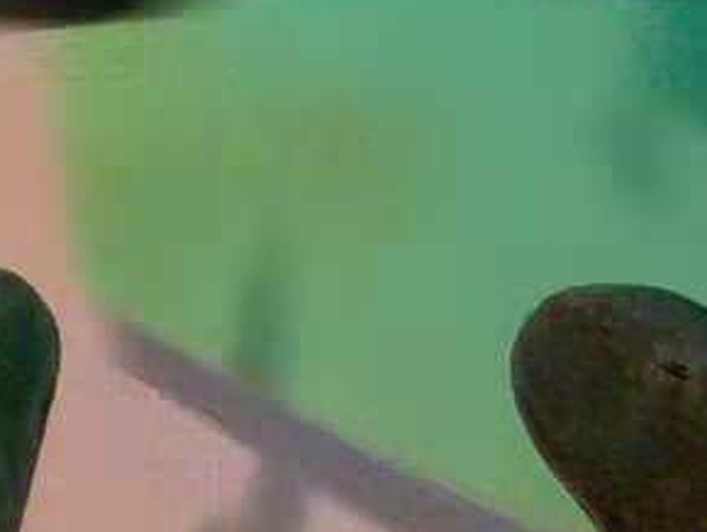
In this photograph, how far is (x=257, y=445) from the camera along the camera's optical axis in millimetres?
355

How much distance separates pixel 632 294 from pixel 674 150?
0.348 feet

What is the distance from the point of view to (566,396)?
9.6cm

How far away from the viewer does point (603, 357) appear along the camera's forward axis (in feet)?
0.292

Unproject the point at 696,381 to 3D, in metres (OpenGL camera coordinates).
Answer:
(0.025, -0.009, -0.078)

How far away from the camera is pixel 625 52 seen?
0.185 m

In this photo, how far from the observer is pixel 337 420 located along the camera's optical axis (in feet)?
0.998

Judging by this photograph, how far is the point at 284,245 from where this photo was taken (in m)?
0.267

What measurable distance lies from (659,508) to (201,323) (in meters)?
0.248

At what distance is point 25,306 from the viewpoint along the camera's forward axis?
0.302ft

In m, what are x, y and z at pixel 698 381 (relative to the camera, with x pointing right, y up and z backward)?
(0.026, -0.009, -0.078)

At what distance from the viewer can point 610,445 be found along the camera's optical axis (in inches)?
3.53

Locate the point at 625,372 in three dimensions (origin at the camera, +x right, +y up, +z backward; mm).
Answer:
(22, -9, -86)

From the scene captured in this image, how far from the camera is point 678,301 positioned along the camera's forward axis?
9.0cm
